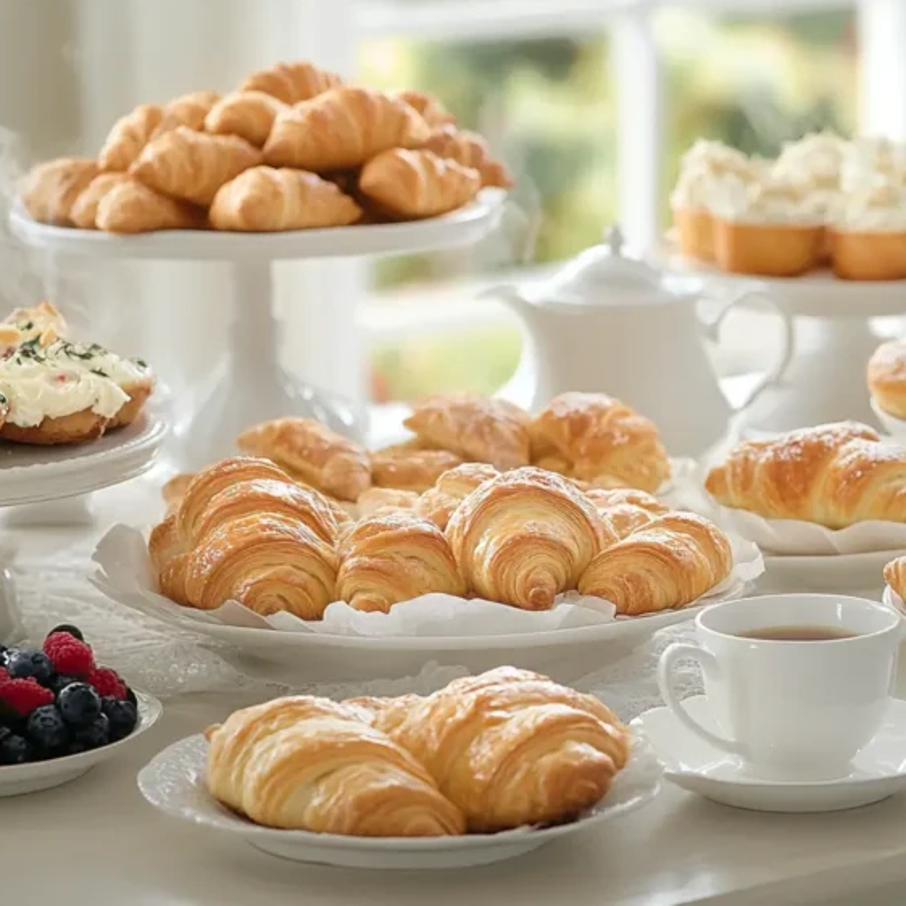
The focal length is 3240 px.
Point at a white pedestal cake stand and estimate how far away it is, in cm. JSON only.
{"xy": [253, 308], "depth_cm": 218.6}
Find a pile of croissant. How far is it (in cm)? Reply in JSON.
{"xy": [270, 160], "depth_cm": 209.8}
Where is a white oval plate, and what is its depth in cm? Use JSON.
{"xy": [355, 850], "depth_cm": 142.8}
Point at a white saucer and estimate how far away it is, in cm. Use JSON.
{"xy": [861, 787], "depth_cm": 150.8}
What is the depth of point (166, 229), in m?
2.08
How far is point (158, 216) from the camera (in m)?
2.06
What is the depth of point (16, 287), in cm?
268.5
